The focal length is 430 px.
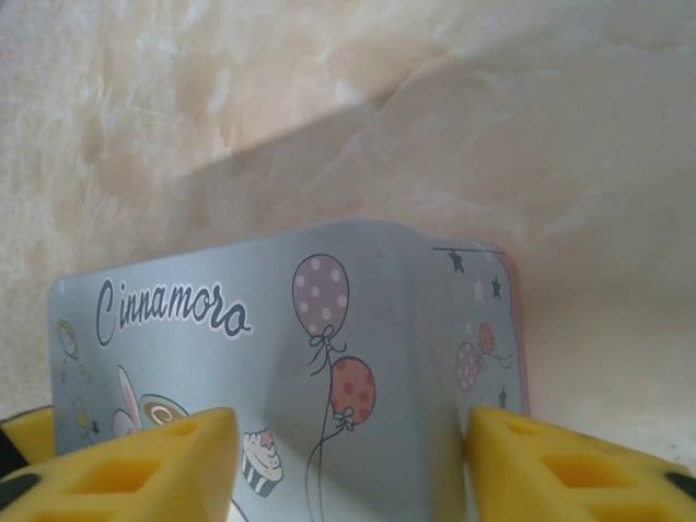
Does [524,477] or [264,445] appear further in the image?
[264,445]

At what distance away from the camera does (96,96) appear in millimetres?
317

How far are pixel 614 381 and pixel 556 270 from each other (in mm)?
35

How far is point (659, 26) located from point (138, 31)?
289mm

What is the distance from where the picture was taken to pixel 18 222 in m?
0.424

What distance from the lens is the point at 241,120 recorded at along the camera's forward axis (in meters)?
0.218

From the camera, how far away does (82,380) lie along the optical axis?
157 millimetres

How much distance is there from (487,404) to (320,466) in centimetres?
4.3

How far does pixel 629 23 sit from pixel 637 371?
0.317 feet

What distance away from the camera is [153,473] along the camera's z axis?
0.067 metres

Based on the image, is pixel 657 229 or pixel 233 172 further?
pixel 233 172

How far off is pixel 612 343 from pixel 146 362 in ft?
0.450

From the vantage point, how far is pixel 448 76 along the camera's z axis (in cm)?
15.1

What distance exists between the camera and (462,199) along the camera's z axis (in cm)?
14.8

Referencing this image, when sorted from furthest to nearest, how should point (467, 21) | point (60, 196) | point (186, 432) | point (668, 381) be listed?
point (60, 196), point (467, 21), point (668, 381), point (186, 432)

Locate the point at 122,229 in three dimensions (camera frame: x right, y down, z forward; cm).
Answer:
(-15.5, -2.2, 29.5)

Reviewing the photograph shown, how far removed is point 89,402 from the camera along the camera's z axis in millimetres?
154

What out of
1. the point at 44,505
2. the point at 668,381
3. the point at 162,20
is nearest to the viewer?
the point at 44,505

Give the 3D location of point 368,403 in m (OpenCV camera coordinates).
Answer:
(0.004, 0.027, 0.081)

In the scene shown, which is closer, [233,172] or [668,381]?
[668,381]

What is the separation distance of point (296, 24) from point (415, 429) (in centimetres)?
18.6

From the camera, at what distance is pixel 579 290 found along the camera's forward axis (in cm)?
12.6

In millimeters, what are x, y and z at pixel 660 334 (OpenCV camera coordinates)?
(84, 20, 115)
